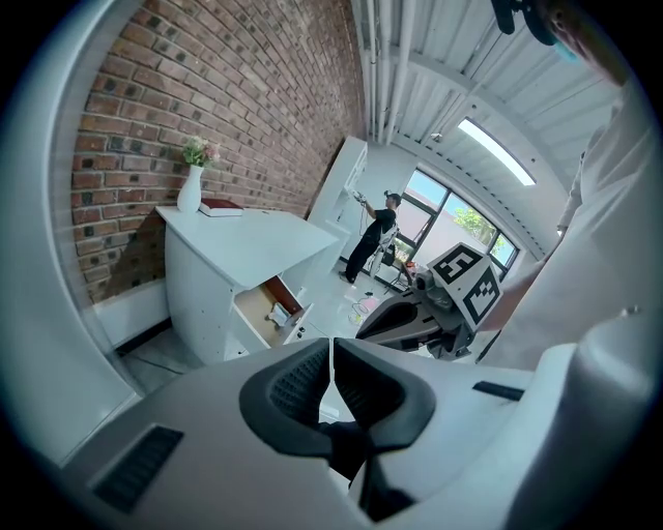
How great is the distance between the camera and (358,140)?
196.6 centimetres

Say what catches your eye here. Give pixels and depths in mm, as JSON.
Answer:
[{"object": "drawer", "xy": [254, 306], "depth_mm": 705}]

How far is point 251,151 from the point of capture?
2.851ft

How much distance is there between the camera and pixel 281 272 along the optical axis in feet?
1.991

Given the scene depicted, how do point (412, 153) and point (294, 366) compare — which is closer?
point (294, 366)

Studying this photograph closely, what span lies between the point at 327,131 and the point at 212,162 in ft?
5.337

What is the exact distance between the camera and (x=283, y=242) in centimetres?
86.4

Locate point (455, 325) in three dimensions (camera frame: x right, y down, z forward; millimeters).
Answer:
(140, 71, 144)

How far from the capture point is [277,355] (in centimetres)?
7.7

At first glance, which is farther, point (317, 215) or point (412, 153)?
point (412, 153)

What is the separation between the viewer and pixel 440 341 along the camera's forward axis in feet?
0.516

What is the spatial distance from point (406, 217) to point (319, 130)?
300.2 cm

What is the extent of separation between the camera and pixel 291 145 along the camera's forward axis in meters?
1.215

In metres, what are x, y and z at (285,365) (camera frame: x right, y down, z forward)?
(-0.023, 0.051, 0.068)

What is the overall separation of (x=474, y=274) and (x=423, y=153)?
4292 millimetres

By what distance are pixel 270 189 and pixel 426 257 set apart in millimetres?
3953

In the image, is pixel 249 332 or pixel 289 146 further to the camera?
pixel 289 146

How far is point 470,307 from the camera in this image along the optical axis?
0.133 m
